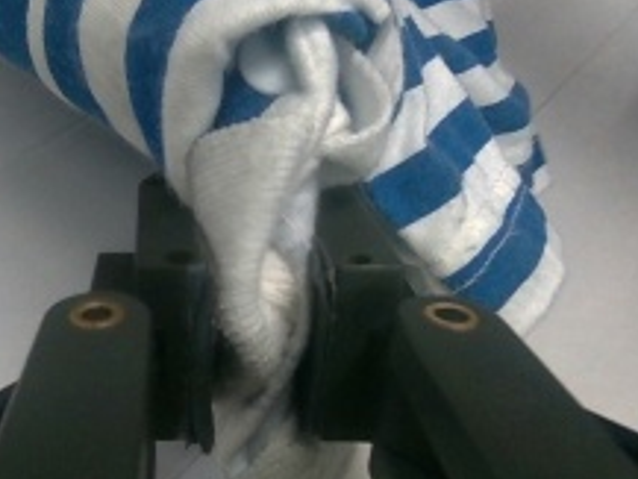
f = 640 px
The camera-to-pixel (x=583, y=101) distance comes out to 0.24 m.
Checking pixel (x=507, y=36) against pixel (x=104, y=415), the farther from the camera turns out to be pixel (x=507, y=36).
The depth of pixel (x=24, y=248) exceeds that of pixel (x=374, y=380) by 0.06 m.
